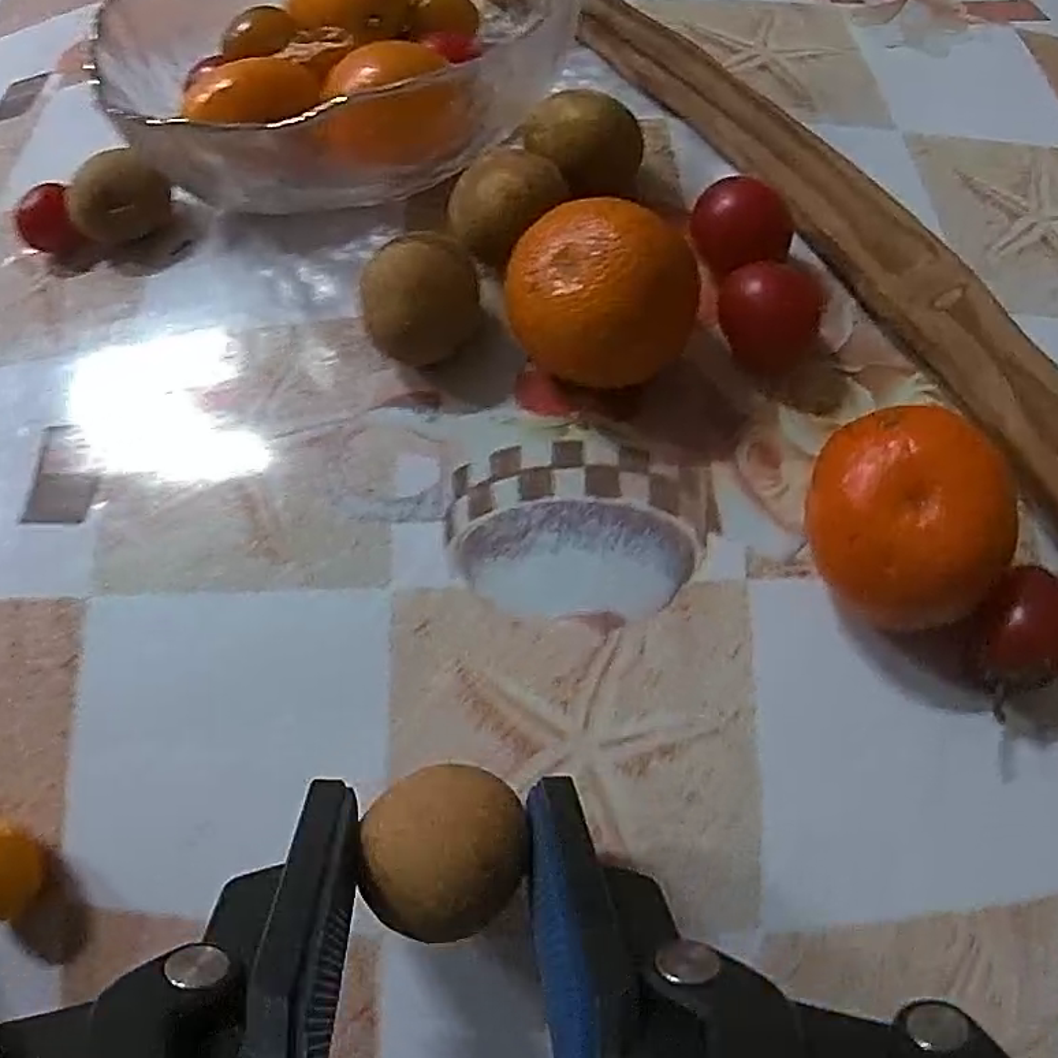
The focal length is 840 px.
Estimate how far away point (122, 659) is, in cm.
16.2
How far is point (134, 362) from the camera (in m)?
0.185
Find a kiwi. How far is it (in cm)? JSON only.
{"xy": [506, 189], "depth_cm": 15.5}
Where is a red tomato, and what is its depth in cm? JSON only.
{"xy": [741, 220], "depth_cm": 15.0}
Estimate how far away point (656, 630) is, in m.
0.148
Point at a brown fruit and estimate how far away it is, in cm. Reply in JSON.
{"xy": [444, 837], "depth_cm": 10.4}
